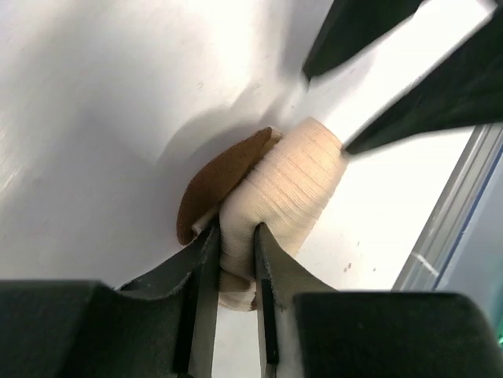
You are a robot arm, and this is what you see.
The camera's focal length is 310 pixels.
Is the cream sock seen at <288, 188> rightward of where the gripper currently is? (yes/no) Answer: yes
